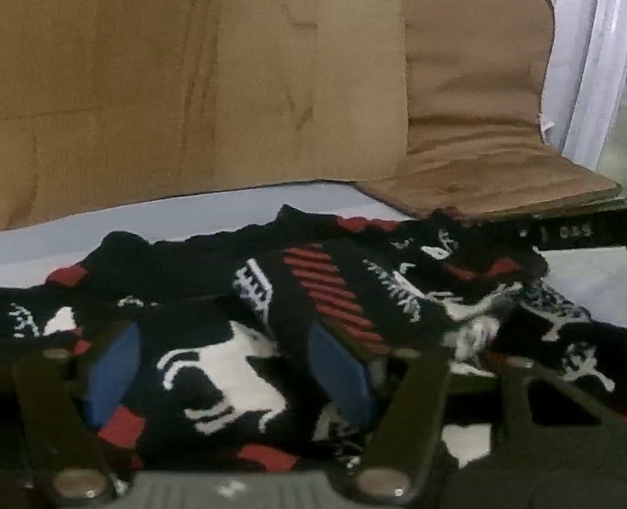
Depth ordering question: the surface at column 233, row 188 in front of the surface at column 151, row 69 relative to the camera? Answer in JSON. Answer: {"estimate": false}
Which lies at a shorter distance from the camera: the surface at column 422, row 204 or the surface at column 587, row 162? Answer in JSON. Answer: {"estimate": "surface at column 422, row 204"}
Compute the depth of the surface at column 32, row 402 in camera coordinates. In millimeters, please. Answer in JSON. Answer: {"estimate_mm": 74}
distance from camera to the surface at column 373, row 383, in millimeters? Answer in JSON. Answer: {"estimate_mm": 99}
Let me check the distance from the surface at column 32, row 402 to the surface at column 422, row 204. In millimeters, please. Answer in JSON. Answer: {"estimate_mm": 376}
